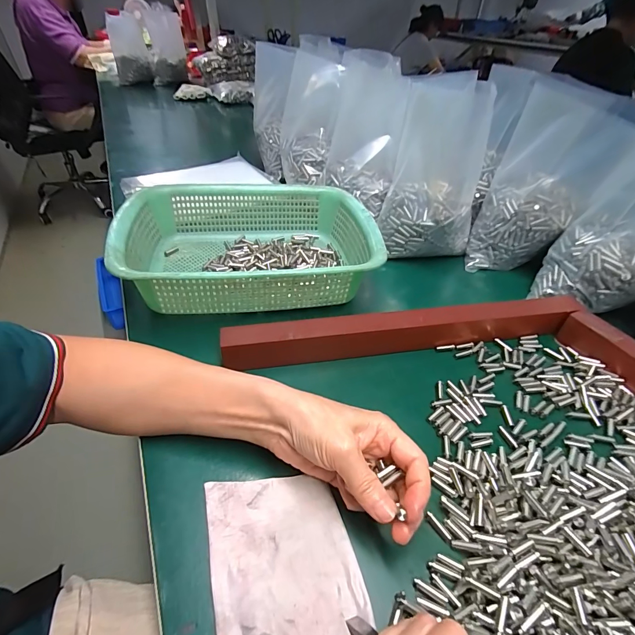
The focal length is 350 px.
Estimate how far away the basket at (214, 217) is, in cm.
45.2
